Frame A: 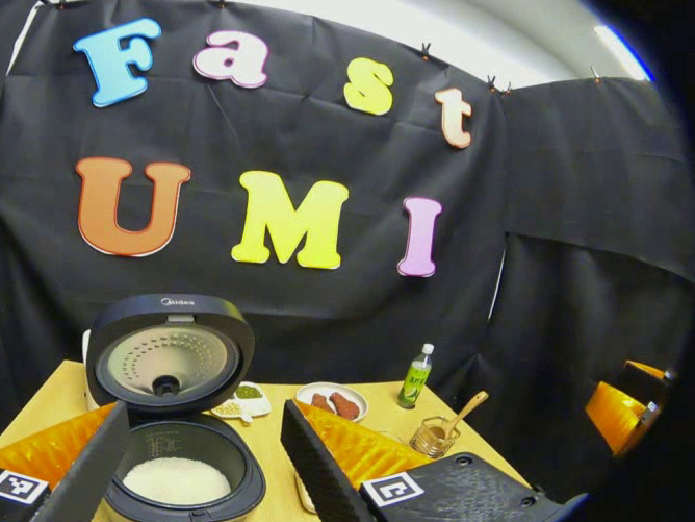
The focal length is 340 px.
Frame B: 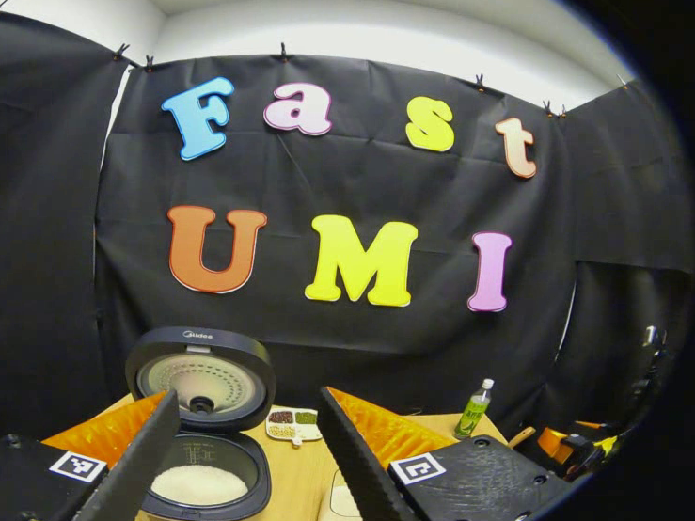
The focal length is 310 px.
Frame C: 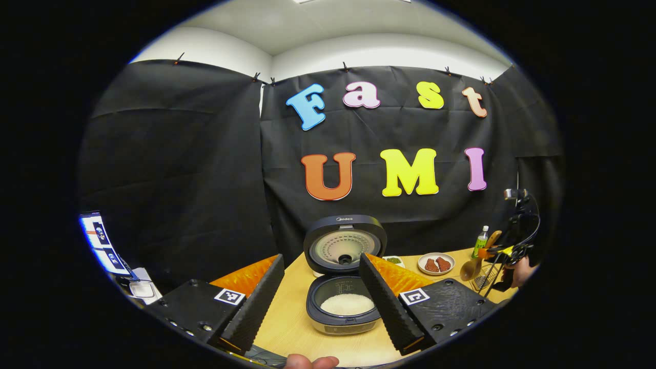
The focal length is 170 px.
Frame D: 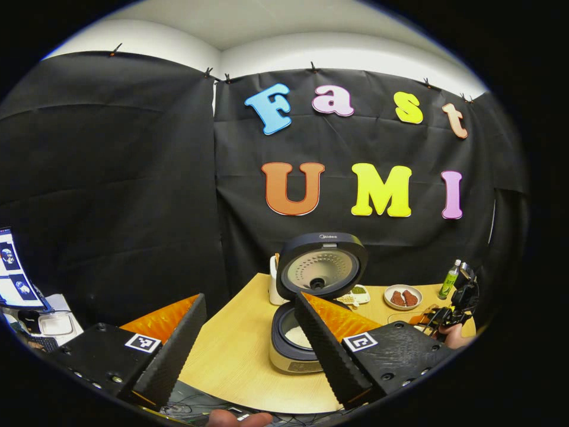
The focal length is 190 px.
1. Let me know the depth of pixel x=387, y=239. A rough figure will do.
approximately 85 centimeters
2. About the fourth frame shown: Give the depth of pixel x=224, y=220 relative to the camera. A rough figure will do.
approximately 100 centimeters
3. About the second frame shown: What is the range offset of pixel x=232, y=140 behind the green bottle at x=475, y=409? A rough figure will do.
approximately 20 centimeters
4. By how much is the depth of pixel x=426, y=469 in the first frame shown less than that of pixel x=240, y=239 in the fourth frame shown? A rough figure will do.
94 centimeters
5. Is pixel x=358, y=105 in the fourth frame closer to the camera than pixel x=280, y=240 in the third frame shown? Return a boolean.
true
